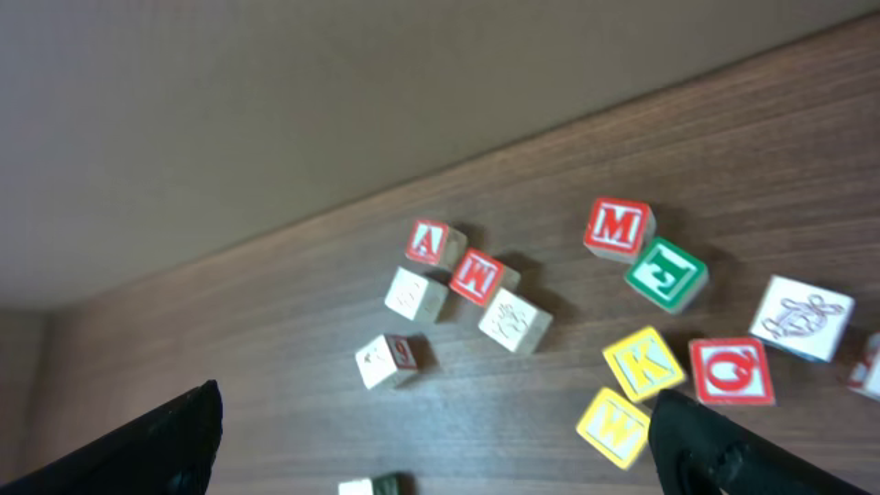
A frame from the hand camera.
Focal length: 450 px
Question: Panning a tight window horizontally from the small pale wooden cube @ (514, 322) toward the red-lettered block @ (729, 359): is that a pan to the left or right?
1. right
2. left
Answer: 1.

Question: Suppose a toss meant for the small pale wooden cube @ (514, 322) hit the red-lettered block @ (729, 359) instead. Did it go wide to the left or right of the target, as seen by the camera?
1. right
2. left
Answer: 1.

